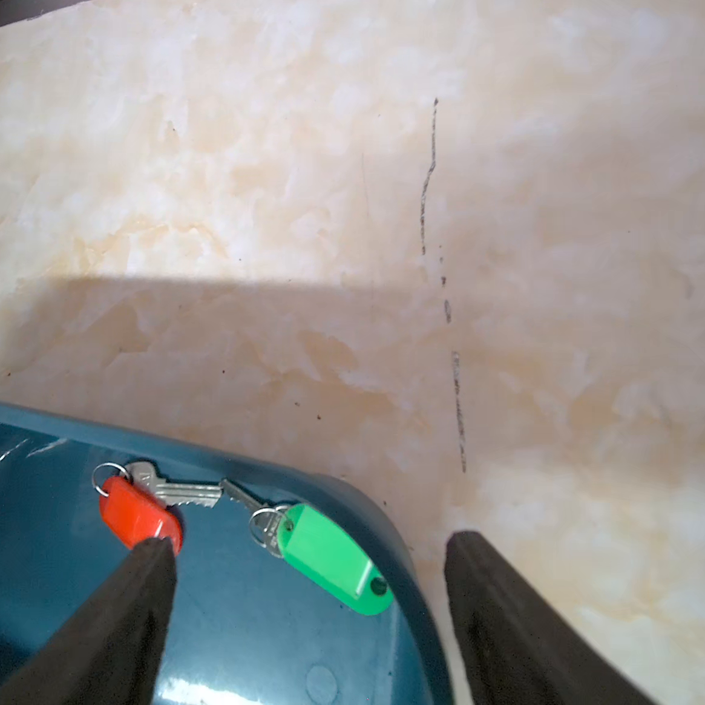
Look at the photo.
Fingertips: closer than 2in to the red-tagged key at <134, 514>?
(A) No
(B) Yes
A
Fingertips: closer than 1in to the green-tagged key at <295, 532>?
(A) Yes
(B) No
B
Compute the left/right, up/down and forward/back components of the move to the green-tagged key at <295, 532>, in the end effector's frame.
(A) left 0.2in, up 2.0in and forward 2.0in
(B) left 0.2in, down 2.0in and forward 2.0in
B
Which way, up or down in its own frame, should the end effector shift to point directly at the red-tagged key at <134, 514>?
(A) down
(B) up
A
